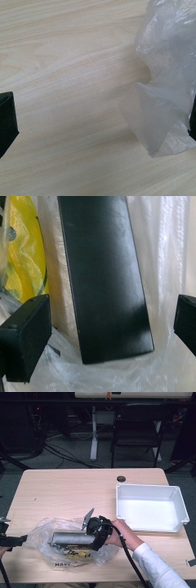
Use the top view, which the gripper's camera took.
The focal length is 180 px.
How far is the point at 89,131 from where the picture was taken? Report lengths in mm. 172 mm
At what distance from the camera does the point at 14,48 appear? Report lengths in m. 0.190 m
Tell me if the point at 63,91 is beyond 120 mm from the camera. yes
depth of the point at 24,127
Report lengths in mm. 167 mm
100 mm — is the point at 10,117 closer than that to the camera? yes
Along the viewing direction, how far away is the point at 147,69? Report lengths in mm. 195 mm
